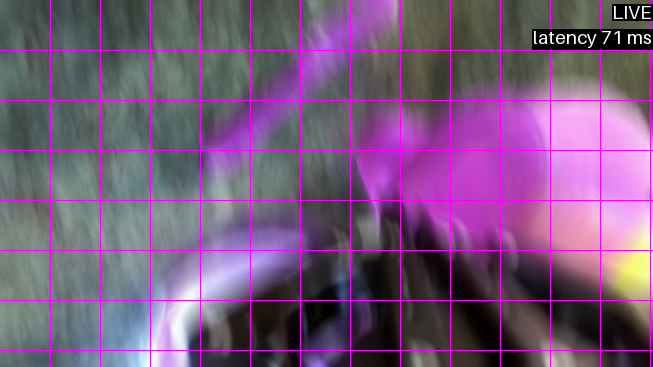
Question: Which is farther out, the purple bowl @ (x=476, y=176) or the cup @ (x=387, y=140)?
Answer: the cup

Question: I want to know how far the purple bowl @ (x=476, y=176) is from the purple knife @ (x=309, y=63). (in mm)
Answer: approx. 138 millimetres

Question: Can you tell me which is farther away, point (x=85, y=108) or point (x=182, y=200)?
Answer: point (x=182, y=200)

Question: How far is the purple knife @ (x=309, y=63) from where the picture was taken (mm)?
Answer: approx. 261 millimetres

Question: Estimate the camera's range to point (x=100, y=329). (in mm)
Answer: approx. 314 millimetres

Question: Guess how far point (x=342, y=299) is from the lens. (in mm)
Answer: approx. 122 millimetres

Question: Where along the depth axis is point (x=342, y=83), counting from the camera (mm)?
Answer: approx. 273 millimetres

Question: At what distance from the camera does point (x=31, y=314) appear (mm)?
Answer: approx. 296 millimetres

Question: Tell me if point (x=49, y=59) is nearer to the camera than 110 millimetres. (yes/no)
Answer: no

